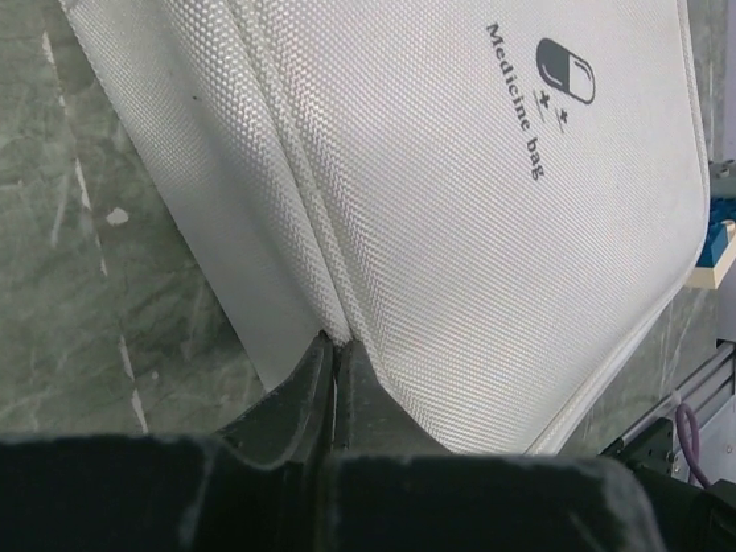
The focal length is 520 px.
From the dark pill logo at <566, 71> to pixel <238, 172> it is 0.13m.
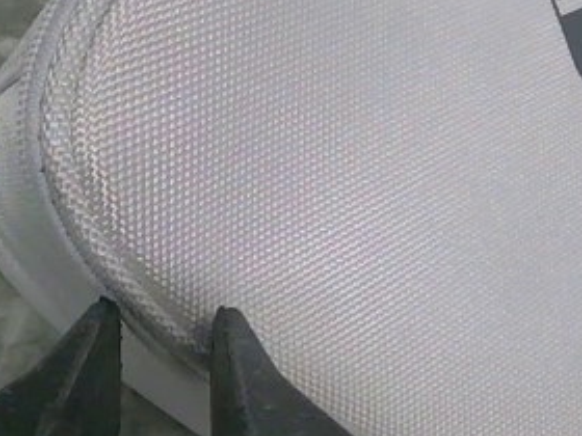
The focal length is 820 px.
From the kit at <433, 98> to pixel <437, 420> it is 0.07m.
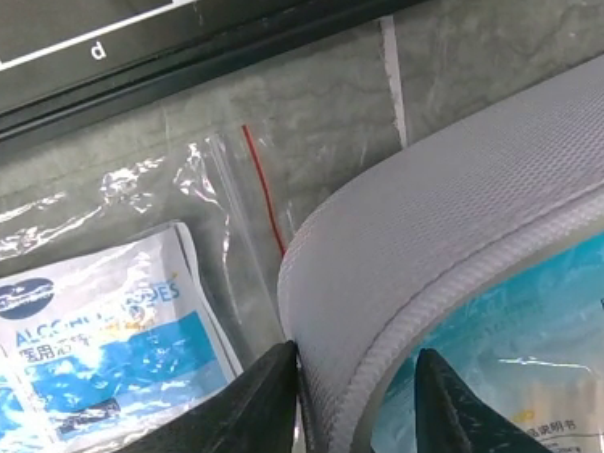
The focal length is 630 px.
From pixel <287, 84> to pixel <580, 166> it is 0.08m.
